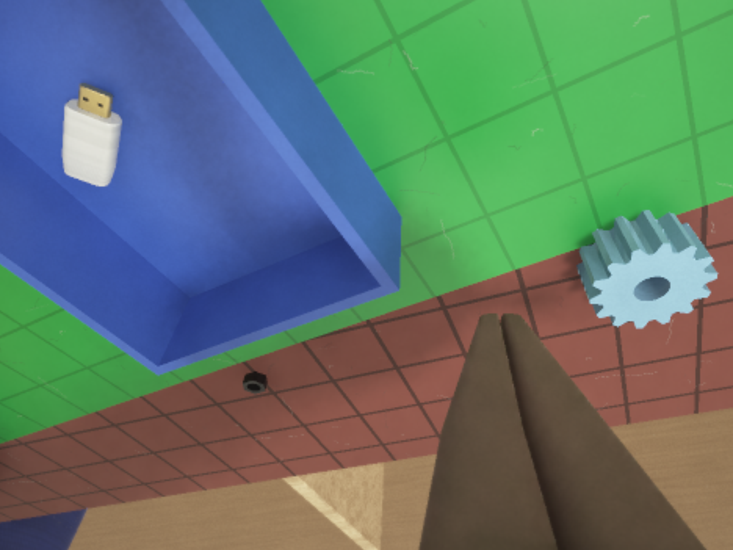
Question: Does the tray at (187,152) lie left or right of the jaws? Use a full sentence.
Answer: To center on the tray, the arm must translate left.

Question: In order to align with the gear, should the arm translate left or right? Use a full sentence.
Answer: The lateral correction needed for the gear is to the right.

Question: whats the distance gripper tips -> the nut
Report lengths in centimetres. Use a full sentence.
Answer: The distance from the fingertips to the nut is 13.5 centimeters.

